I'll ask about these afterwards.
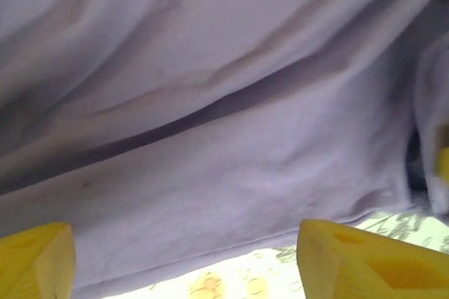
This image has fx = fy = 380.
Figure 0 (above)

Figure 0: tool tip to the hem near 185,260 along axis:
0.06 m.
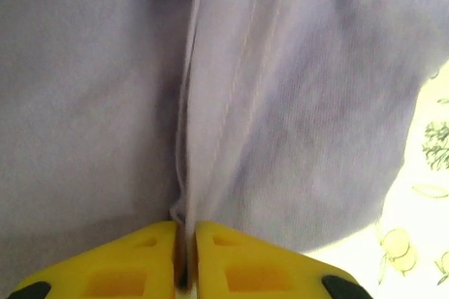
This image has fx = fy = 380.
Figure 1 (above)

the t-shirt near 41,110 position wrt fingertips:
Left 0.04 m / up 0.02 m / forward 0.03 m.
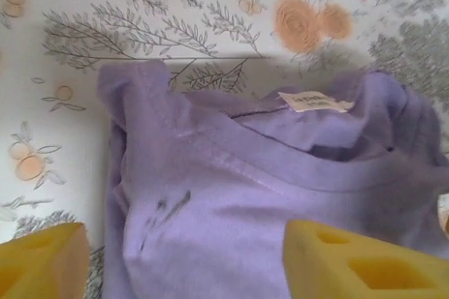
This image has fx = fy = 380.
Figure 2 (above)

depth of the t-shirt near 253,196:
0.17 m.
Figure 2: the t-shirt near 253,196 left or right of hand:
Right.
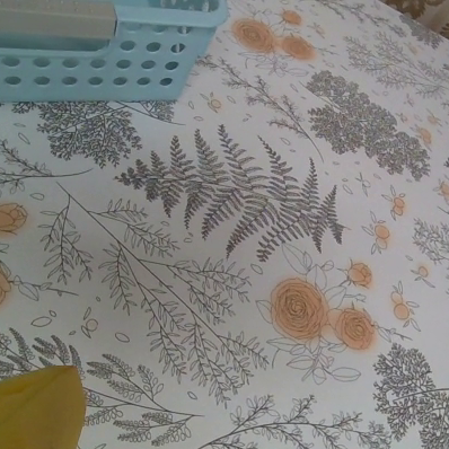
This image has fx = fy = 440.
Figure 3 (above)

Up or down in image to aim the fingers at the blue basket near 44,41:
Up.
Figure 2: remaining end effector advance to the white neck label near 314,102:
0.11 m.
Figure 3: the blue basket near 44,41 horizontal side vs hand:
Left.
